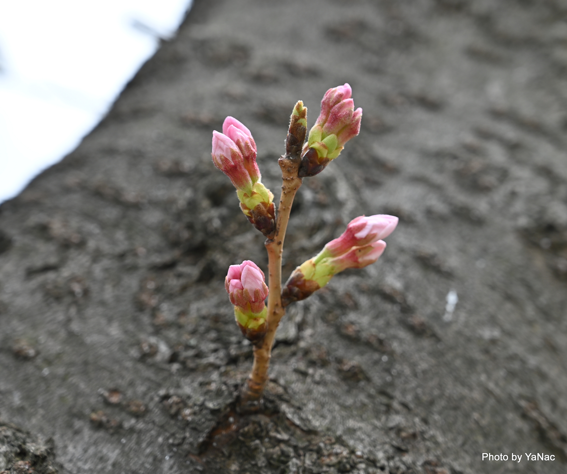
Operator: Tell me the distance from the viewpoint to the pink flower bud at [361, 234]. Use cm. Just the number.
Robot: 11.0
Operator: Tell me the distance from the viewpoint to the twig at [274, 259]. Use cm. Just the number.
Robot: 10.8
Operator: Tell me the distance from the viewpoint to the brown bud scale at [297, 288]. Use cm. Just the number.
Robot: 11.0
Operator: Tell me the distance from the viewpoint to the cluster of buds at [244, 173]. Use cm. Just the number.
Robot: 10.3
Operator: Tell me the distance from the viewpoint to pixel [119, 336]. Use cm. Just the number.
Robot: 13.6
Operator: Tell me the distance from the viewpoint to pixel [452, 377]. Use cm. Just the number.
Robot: 13.9
